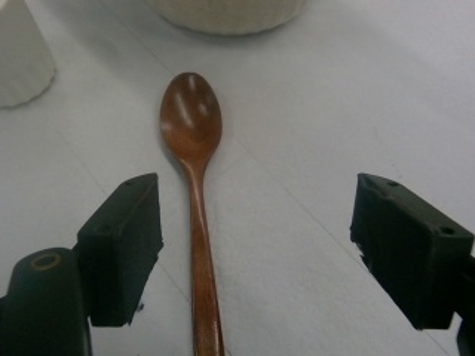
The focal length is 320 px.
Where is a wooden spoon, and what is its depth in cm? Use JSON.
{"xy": [193, 184], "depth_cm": 20.6}
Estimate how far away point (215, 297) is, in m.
0.186
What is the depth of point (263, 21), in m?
0.239
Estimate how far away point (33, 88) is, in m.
0.219
